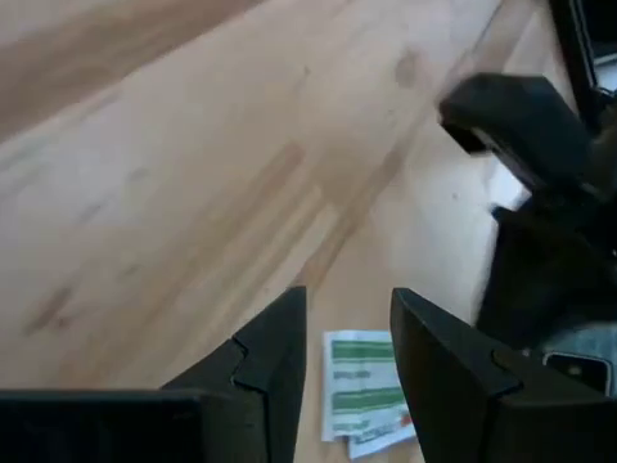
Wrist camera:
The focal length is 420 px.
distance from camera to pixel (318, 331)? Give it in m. Pixel (318, 331) appears at a camera distance of 0.166 m.
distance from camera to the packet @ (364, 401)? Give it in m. The packet @ (364, 401) appears at a camera distance of 0.176 m.
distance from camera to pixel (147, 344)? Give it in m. Pixel (147, 344) appears at a camera distance of 0.116 m.
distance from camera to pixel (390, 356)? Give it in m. Pixel (390, 356) appears at a camera distance of 0.194 m.
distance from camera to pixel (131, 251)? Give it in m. Pixel (131, 251) appears at a camera distance of 0.116 m.
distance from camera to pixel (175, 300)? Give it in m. Pixel (175, 300) appears at a camera distance of 0.124 m.
